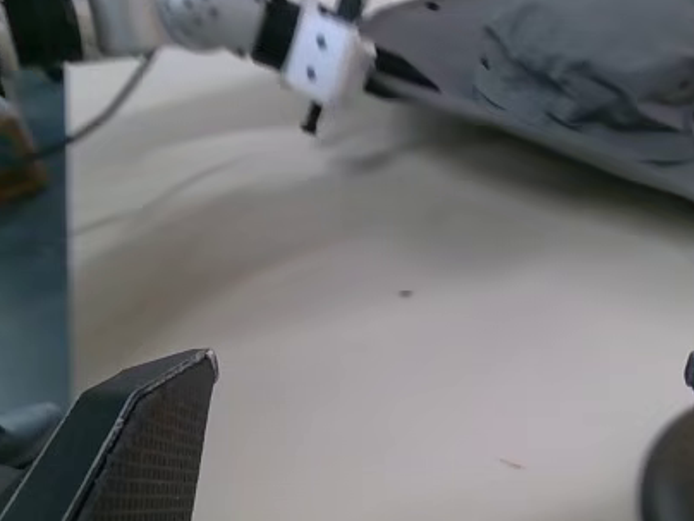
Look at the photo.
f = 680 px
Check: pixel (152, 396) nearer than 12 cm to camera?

Yes

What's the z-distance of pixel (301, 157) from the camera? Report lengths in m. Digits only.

0.511

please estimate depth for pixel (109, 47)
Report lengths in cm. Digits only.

42.3

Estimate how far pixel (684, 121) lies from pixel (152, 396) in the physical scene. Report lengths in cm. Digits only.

46.3

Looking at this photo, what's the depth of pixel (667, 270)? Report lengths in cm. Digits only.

41.6

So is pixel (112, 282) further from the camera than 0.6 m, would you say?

No

